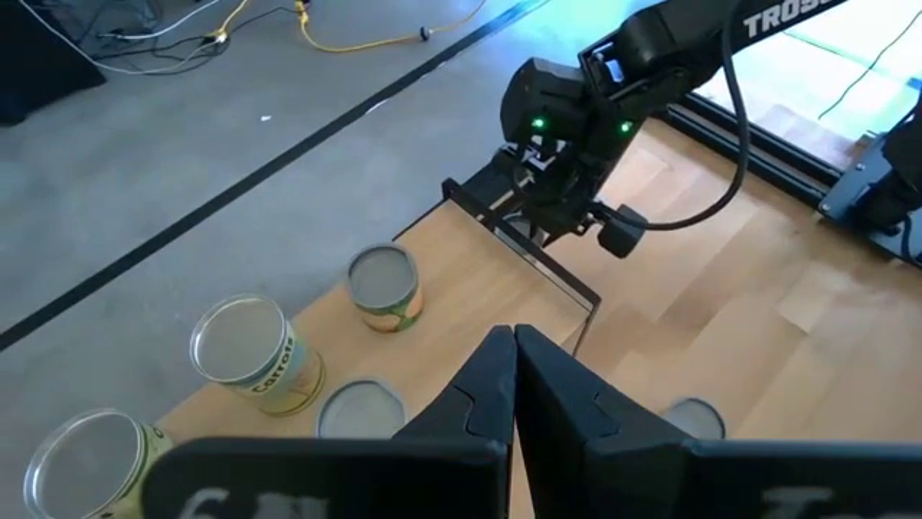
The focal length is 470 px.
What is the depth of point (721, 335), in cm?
58.1
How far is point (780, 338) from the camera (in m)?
0.576
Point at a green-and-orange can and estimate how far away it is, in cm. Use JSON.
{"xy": [385, 290], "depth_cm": 40.6}
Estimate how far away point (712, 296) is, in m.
0.610
